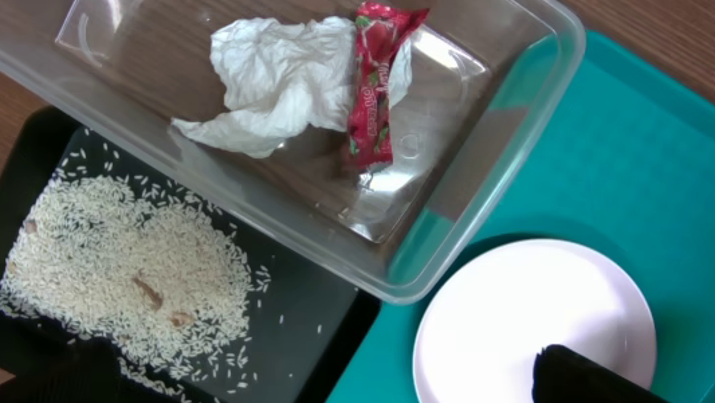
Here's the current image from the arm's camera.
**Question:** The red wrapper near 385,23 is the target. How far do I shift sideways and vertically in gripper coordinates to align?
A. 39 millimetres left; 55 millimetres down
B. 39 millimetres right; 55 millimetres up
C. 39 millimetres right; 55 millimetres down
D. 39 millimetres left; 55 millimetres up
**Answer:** B. 39 millimetres right; 55 millimetres up

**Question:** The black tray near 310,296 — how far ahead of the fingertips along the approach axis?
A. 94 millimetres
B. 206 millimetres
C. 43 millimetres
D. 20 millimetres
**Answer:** B. 206 millimetres

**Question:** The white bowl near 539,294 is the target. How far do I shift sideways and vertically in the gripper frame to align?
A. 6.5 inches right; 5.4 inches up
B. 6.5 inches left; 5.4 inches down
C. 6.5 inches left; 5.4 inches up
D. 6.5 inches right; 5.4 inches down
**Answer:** D. 6.5 inches right; 5.4 inches down

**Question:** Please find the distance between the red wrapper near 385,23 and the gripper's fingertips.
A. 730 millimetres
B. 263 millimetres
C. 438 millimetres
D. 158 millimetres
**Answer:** B. 263 millimetres

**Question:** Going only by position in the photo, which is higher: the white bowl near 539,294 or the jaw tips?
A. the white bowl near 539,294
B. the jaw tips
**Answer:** A. the white bowl near 539,294

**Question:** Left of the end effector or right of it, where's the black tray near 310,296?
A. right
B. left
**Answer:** B. left

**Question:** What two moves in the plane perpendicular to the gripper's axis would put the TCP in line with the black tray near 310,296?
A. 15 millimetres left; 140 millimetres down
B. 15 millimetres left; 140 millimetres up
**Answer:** A. 15 millimetres left; 140 millimetres down

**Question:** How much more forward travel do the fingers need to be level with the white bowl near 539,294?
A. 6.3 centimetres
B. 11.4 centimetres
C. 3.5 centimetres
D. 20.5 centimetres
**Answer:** D. 20.5 centimetres

